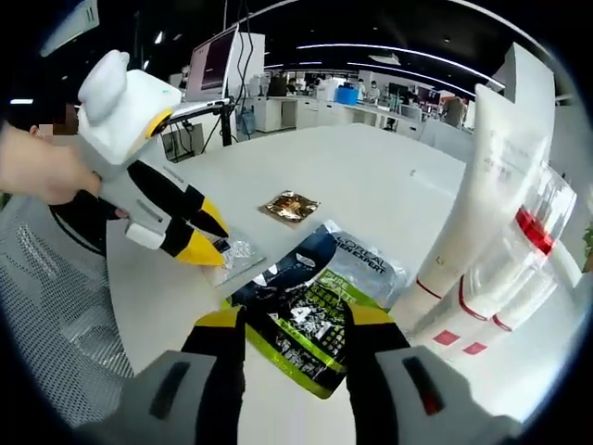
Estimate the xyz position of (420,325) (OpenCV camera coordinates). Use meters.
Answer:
(0.089, 0.075, 0.103)

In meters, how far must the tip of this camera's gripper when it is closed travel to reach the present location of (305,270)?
0.053

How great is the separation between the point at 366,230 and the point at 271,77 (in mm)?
3716

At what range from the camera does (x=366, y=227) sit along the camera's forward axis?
241 millimetres

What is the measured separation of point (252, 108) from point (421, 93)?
375.1cm

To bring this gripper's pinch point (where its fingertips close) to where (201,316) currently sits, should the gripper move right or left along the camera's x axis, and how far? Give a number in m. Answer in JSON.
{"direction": "left", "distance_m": 0.092}

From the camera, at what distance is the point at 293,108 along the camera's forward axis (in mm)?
3155

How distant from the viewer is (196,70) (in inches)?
18.74

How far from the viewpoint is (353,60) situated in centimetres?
377.2

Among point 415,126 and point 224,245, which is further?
point 415,126

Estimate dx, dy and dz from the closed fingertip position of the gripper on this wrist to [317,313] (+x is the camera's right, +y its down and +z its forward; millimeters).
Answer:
(7, 19, 17)

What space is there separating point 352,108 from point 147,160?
259.1cm

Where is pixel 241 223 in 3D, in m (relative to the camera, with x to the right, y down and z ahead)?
(-0.067, 0.003, 0.239)

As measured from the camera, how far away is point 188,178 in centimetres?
34.2

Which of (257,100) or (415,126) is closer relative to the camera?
(415,126)

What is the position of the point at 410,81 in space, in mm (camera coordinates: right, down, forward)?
(2873, -3515, 3285)

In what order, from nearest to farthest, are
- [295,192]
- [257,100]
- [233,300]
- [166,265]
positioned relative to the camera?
[233,300], [166,265], [295,192], [257,100]

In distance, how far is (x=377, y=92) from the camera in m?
3.929

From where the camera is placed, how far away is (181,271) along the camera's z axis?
174 mm

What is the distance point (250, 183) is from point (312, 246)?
6.97 inches

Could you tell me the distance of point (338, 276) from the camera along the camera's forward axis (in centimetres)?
17.3

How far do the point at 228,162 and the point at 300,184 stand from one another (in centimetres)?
18.7

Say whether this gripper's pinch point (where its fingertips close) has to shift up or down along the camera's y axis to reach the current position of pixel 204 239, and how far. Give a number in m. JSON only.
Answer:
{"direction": "up", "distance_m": 0.039}

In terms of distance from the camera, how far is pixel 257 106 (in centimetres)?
313.3

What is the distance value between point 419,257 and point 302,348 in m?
0.171

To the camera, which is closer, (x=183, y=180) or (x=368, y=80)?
(x=183, y=180)

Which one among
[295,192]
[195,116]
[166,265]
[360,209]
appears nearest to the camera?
[166,265]
